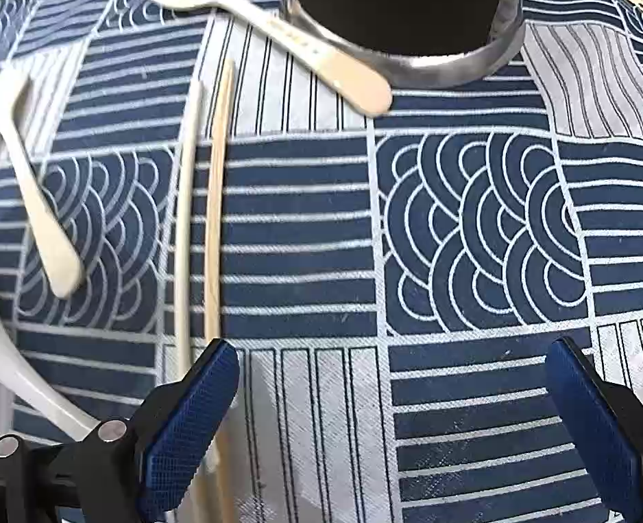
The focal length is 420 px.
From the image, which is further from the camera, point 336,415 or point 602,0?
point 602,0

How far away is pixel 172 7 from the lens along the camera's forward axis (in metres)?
0.176

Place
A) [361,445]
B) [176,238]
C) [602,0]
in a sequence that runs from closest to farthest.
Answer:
[361,445]
[176,238]
[602,0]

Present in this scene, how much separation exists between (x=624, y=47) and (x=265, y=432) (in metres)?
0.237

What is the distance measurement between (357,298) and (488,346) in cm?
4.4

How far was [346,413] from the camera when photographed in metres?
0.122

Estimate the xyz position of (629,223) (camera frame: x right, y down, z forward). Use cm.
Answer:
(11.6, -1.3, 12.9)

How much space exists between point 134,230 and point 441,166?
11.3 centimetres

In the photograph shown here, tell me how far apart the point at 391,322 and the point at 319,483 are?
2.17 inches

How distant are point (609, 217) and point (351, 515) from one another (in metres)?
0.138

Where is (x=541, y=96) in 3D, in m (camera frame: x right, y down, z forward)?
(0.090, -0.068, 0.148)

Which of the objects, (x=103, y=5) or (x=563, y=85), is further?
(x=103, y=5)

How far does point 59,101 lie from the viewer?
17.0 centimetres

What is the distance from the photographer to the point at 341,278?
0.134 meters

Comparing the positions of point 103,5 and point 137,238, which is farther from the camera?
point 103,5

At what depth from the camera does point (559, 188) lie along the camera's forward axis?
0.136 m

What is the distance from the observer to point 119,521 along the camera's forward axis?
54 millimetres

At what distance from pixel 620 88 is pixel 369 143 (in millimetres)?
124

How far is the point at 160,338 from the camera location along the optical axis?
133 millimetres

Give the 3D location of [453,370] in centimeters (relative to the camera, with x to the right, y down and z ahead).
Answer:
(3.9, 3.4, 12.2)

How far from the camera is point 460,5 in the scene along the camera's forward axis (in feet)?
0.391

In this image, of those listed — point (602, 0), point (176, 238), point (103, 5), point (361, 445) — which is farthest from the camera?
point (103, 5)

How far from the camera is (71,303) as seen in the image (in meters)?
0.139
